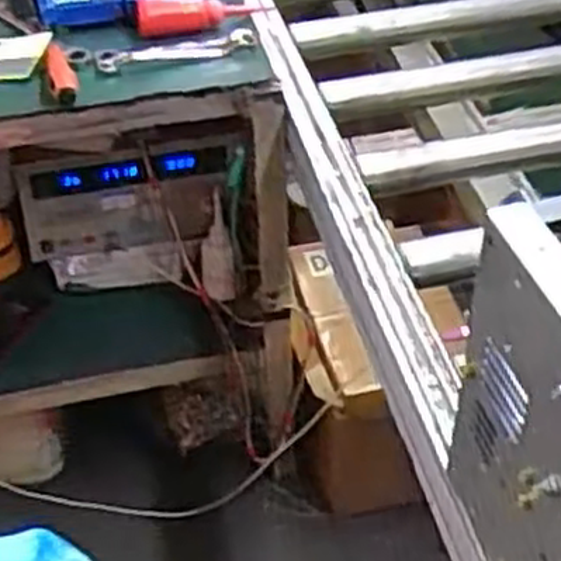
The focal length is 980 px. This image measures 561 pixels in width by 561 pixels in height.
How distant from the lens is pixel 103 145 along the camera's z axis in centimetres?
128.8

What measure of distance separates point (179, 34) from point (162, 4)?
3.9cm

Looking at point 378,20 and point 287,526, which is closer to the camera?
point 378,20

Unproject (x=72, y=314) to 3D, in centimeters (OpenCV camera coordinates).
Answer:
(-30.8, 4.9, 145.2)

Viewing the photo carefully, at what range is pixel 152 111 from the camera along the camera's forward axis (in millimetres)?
1055

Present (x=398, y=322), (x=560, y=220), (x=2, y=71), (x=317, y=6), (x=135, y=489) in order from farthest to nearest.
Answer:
(x=135, y=489), (x=317, y=6), (x=2, y=71), (x=398, y=322), (x=560, y=220)

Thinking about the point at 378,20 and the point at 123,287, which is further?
the point at 123,287

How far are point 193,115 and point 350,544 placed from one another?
80.9 cm

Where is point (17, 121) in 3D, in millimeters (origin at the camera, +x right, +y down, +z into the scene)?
(-279, -168, 1028)

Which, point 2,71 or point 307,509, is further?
point 307,509

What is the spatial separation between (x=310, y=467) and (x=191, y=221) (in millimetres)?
461

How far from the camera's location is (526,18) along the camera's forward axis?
1.25m

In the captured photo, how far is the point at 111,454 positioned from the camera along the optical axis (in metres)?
1.52

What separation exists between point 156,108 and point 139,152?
27.1 cm

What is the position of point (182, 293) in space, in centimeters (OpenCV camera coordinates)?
(-14.4, 1.8, 143.3)

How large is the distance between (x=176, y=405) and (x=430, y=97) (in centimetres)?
60.8

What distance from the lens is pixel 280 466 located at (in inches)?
63.25

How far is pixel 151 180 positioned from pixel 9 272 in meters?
0.25

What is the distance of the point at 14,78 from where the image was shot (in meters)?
1.07

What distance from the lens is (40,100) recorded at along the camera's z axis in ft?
3.38

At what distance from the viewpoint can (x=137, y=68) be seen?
42.14 inches

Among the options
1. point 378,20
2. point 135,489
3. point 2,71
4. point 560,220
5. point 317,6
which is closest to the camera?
point 560,220

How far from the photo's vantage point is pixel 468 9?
1.27 m
